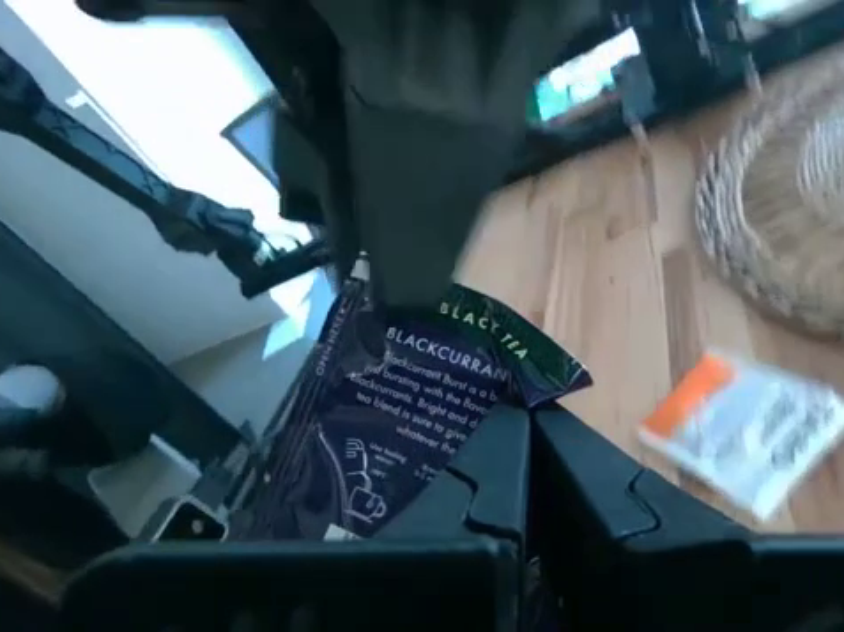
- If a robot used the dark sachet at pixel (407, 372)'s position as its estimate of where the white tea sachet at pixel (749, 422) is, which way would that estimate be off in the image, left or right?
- Left.
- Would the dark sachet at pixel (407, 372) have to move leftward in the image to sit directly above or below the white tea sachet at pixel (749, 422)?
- No.
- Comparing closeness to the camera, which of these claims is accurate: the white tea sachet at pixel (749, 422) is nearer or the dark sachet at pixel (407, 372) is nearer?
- The dark sachet is nearer.
